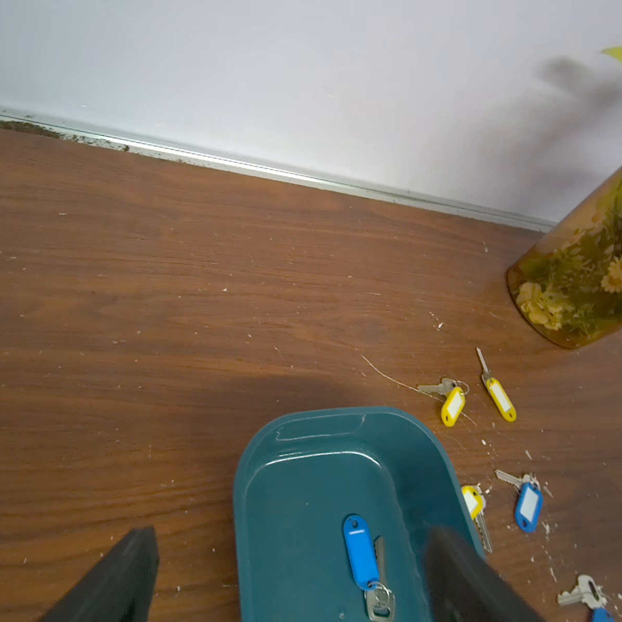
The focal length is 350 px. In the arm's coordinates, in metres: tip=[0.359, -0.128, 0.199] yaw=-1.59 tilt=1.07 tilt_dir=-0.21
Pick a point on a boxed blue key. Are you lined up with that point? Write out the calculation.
Boxed blue key: at (362, 548)
Going straight down, the gripper lands at: (199, 554)
Offset right in the picture ≈ 0.122 m
Offset up in the picture ≈ 0.004 m
Picture right, in the arm's axes = (cos(yaw), sin(yaw)) = (cos(-1.59), sin(-1.59)) = (-0.019, -1.000)
Picture up, in the arm's axes = (-sin(yaw), cos(yaw)) = (1.000, -0.019)
Move = offset right * picture right + offset up * picture up = 0.122 * (-0.019, -1.000) + 0.004 * (1.000, -0.019) = (0.002, -0.122) m
Target = tip + move = (0.359, -0.128) + (0.002, -0.122) = (0.361, -0.250) m
Distance to move = sqrt(0.002^2 + (-0.122)^2) = 0.122 m
Lined up (within 0.02 m)? 0.122 >= 0.02, so no
